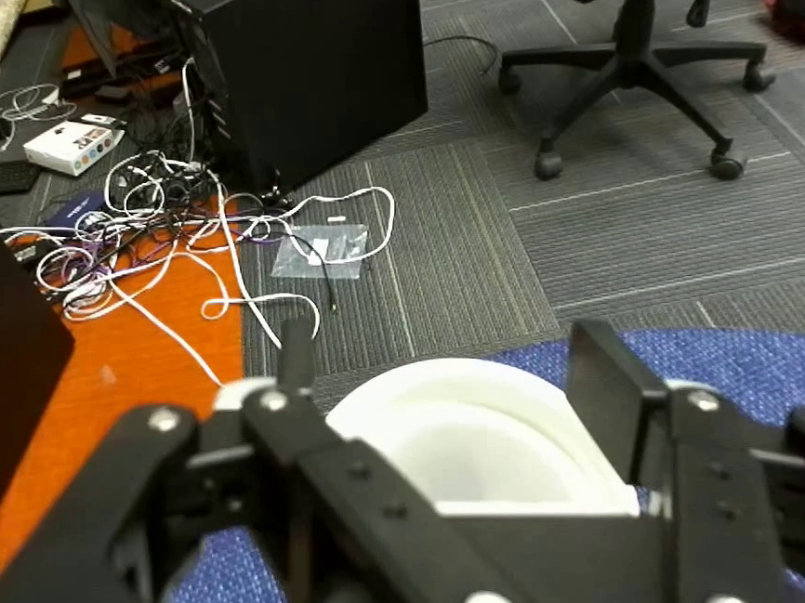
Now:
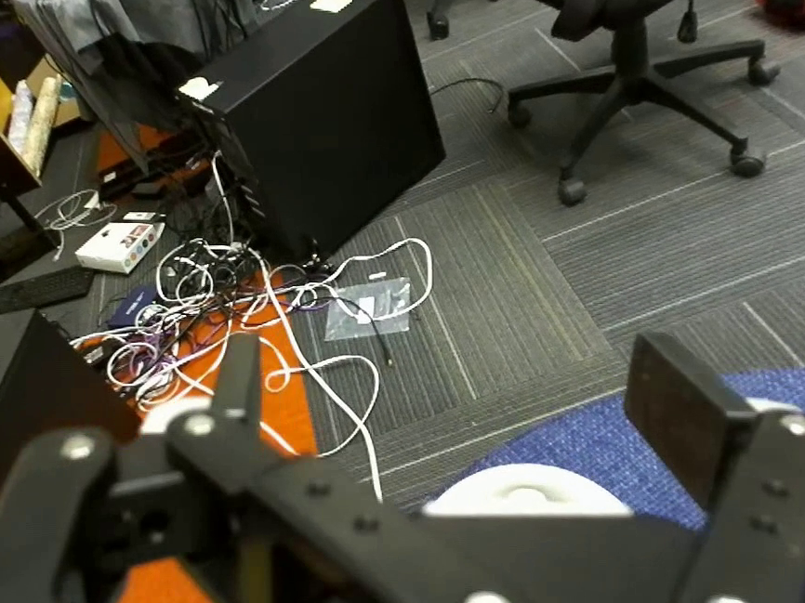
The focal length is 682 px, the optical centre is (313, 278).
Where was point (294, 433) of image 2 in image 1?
[222, 364]
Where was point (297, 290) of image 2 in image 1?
[251, 220]
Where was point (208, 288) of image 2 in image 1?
[158, 204]
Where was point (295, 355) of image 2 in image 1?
[237, 285]
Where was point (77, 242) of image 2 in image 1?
[28, 135]
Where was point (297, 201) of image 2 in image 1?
[266, 126]
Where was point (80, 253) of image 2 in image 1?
[28, 146]
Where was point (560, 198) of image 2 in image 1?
[536, 170]
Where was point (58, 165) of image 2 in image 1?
[20, 55]
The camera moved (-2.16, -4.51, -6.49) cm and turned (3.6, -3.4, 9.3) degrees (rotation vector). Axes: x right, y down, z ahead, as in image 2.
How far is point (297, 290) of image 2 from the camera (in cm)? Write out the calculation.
Same point in image 1: (251, 220)
Lens distortion: small
With the camera's turn undone = (251, 220) rotated by (-3.6, 3.4, -9.3) degrees = (287, 270)
Disparity in y = 270 − 290 = -20 px
Pixels from centre = 270 − 278 = -8 px
Depth = (focal length × move down − pixels from centre × move ahead) ÷ disparity = (682 × (-4.51) − (-8) × (-6.49)) ÷ (-20) = (-3075.82 − 51.92) ÷ (-20) = -3127.74 ÷ (-20) = 156.4 cm
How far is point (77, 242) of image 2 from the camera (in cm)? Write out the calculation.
Same point in image 1: (28, 135)
Lens distortion: small
With the camera's turn undone = (28, 135) rotated by (-3.6, 3.4, -9.3) degrees = (61, 225)
Disparity in y = 225 − 242 = -17 px
Pixels from centre = 225 − 278 = -53 px
Depth = (focal length × move down − pixels from centre × move ahead) ÷ disparity = (682 × (-4.51) − (-53) × (-6.49)) ÷ (-17) = (-3075.82 − 343.97) ÷ (-17) = -3419.79 ÷ (-17) = 201.2 cm
